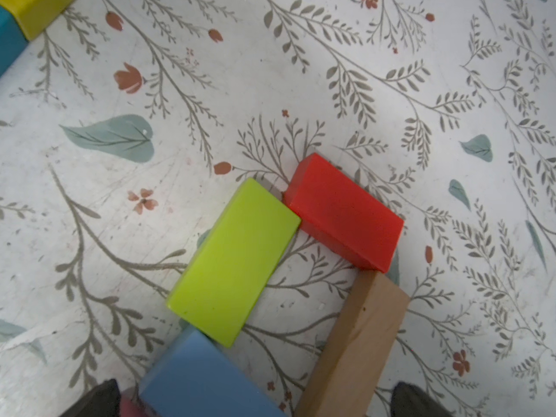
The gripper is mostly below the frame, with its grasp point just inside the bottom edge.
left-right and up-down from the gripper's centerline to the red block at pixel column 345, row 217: 1.6 inches right, then 1.3 inches up
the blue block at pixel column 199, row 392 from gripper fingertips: 1.1 inches
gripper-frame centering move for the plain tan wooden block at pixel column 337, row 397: 1.3 inches right, then 1.2 inches down
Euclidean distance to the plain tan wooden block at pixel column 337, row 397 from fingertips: 2.0 inches
